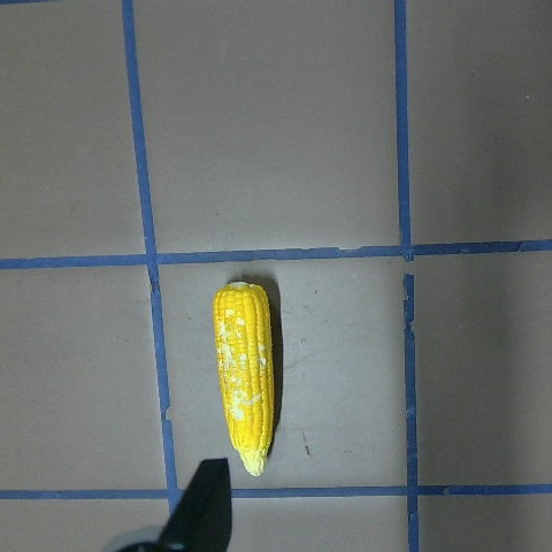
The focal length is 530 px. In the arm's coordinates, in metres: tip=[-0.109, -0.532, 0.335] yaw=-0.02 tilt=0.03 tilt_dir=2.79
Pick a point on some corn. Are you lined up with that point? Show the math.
Corn: at (240, 304)
Where the gripper would land: (374, 302)
Error right in the image ≈ -0.114 m
Error up in the image ≈ 0.007 m
Image right, in the arm's axes = (cos(yaw), sin(yaw)) = (cos(-0.02), sin(-0.02)) = (1.000, -0.020)
Image up, in the arm's axes = (-sin(yaw), cos(yaw)) = (0.020, 1.000)
Move = error right × image right + error up × image up = -0.114 × (1.000, -0.020) + 0.007 × (0.020, 1.000) = (-0.114, 0.009) m
New position = tip + move = (-0.109, -0.532) + (-0.114, 0.009) = (-0.223, -0.523) m
Length of the move = √((-0.114)² + 0.009²) = 0.114 m
Lined up (within 0.02 m)? 0.114 ≥ 0.02, so no
